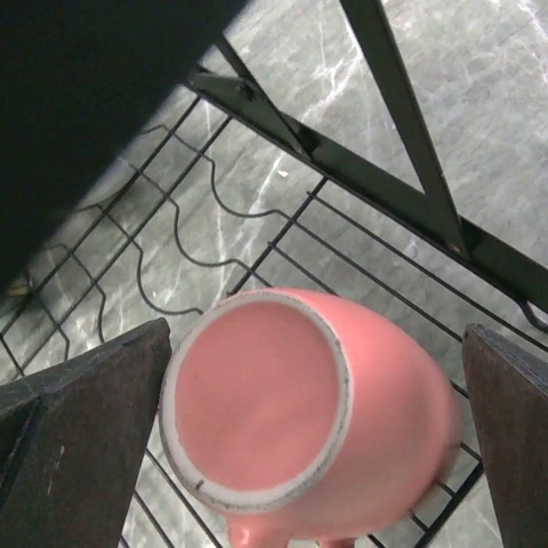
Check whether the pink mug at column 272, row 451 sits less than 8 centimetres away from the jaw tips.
Yes.
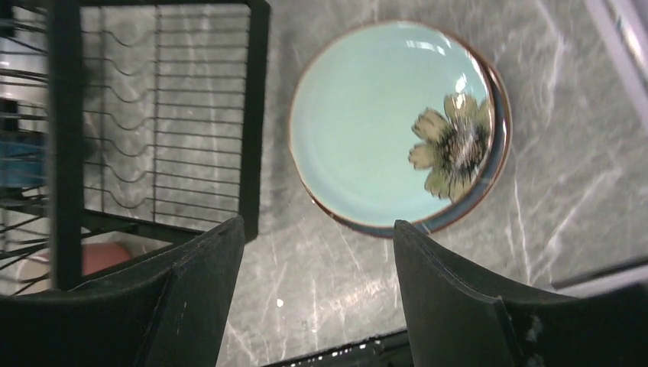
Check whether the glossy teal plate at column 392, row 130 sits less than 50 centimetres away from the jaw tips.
Yes.
